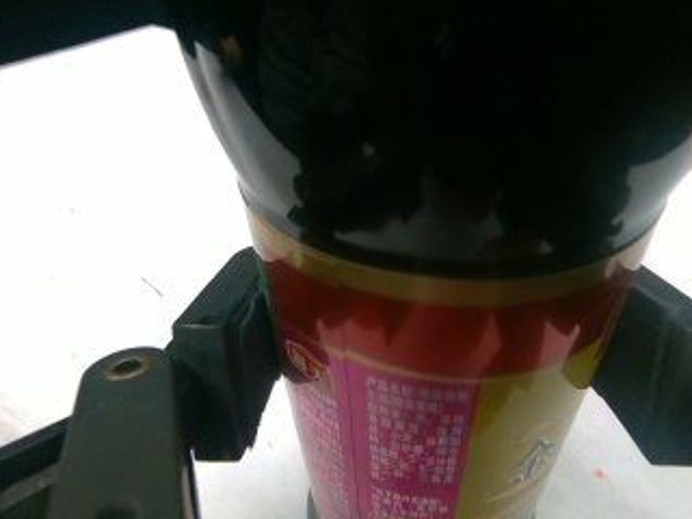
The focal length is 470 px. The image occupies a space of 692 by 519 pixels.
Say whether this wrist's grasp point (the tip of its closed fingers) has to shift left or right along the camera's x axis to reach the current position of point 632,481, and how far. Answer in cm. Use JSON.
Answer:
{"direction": "right", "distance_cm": 8.6}

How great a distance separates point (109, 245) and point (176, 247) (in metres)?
0.037

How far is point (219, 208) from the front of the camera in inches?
11.61

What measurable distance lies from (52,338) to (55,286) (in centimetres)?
3.6

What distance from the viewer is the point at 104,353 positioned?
213 millimetres

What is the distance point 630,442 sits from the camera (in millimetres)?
172

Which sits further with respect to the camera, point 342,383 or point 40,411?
point 40,411

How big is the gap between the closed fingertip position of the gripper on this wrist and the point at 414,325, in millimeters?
54

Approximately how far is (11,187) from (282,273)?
33.1 cm

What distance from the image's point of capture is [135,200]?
30.5 cm

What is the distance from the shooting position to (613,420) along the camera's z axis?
17.9 cm

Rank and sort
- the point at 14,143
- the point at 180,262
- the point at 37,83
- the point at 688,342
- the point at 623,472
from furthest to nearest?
the point at 37,83
the point at 14,143
the point at 180,262
the point at 623,472
the point at 688,342

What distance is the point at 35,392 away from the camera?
19.9 cm

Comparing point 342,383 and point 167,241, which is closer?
point 342,383

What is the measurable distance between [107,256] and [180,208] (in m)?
0.052

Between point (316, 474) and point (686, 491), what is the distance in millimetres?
152

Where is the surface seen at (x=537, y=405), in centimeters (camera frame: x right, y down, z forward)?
(2.8, 2.1, 6.6)

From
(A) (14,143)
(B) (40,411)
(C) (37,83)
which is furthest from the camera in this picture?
(C) (37,83)

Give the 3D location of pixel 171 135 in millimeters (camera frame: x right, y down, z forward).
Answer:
(-134, -96, 372)

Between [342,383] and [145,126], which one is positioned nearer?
[342,383]

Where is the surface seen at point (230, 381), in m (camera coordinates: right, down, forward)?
(-0.017, 0.019, 0.072)

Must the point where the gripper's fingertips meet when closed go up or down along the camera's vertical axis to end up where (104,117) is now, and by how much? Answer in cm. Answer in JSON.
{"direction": "up", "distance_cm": 12.0}

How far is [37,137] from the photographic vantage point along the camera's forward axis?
371 millimetres

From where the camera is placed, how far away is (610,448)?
170 millimetres

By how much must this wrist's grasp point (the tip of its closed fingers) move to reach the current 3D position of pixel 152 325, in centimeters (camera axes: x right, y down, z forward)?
(-10.8, 2.7, 11.6)

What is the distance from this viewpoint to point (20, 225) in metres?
0.285

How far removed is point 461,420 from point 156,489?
0.127 feet
